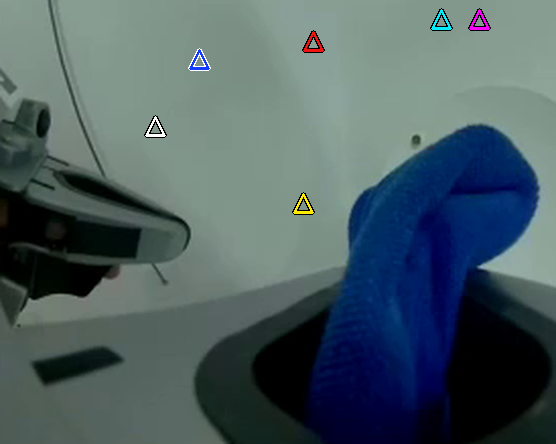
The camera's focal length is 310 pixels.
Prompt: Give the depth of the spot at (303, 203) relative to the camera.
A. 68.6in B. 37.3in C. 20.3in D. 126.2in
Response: B. 37.3in

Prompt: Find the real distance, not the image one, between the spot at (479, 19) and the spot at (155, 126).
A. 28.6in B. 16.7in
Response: A. 28.6in

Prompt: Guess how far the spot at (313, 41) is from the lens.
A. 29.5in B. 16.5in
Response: A. 29.5in

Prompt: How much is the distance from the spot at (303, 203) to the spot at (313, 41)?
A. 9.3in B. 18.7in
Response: B. 18.7in

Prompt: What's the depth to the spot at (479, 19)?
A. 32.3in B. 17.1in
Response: B. 17.1in

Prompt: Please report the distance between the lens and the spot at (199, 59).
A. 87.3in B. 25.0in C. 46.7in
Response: B. 25.0in

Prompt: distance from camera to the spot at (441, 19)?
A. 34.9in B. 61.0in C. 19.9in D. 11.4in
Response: C. 19.9in

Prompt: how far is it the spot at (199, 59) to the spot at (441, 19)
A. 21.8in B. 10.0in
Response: A. 21.8in

